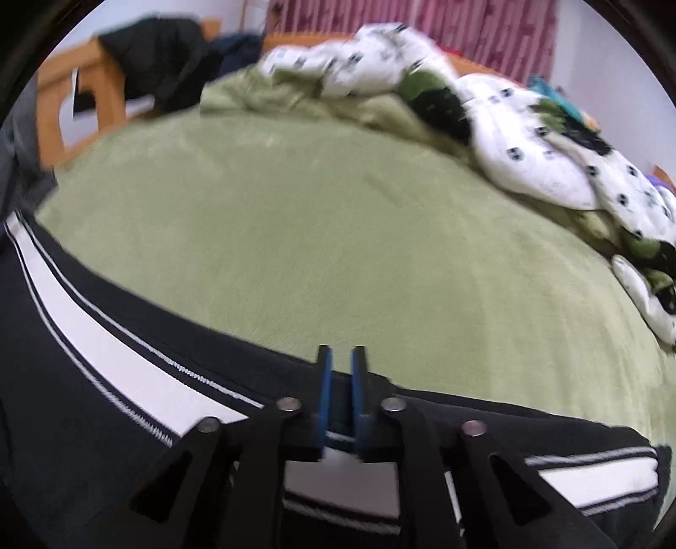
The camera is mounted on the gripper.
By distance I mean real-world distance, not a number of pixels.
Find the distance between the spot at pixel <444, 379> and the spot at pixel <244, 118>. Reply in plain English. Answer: Best guess: 26.0 inches.
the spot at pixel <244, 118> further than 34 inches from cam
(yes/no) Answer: No
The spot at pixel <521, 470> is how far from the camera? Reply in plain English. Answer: Its depth is about 1.8 inches.
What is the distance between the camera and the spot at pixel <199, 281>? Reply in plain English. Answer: It's 7.1 inches away.
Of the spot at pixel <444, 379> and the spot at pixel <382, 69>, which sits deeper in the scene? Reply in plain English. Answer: The spot at pixel <382, 69>.
